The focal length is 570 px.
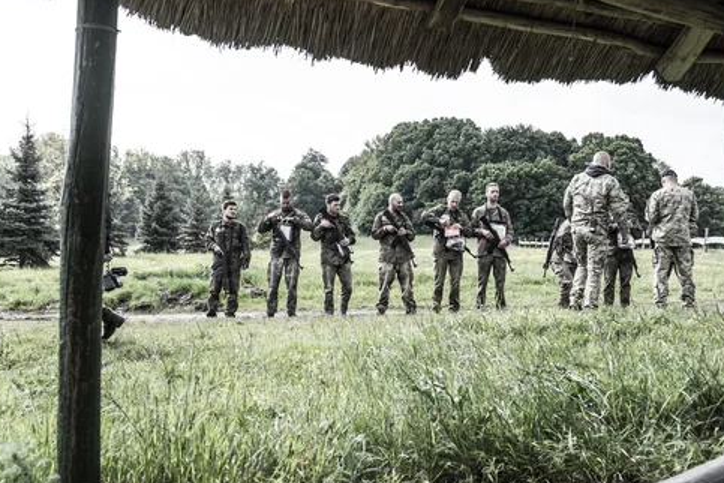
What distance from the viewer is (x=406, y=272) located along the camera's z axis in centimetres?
1222

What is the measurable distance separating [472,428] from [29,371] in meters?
5.51

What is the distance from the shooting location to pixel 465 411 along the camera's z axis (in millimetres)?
2917

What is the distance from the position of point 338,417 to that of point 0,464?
58.5 inches

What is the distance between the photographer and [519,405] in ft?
9.69

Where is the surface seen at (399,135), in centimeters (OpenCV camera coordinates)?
(485, -1351, 7394)

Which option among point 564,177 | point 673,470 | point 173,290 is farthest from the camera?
point 564,177

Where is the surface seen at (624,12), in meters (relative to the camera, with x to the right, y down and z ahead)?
(1.62, -1.40, 3.53)

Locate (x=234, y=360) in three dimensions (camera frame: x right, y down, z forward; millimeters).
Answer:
(-1108, 1041, 4993)

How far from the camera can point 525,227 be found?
59197 mm

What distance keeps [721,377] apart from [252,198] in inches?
2629

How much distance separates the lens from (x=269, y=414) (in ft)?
10.3

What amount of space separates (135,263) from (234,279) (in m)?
12.4

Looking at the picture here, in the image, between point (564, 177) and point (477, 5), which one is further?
point (564, 177)

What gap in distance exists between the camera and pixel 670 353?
388 cm

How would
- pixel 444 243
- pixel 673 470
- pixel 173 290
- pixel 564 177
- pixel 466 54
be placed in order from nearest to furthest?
1. pixel 673 470
2. pixel 466 54
3. pixel 444 243
4. pixel 173 290
5. pixel 564 177

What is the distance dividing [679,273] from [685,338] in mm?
4855

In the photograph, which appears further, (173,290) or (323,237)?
(173,290)

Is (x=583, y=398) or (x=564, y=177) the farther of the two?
(x=564, y=177)

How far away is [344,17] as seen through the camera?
12.1 feet

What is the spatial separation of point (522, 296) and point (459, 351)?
534 inches

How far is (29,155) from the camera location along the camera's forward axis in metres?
30.5

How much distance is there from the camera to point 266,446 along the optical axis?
246 centimetres
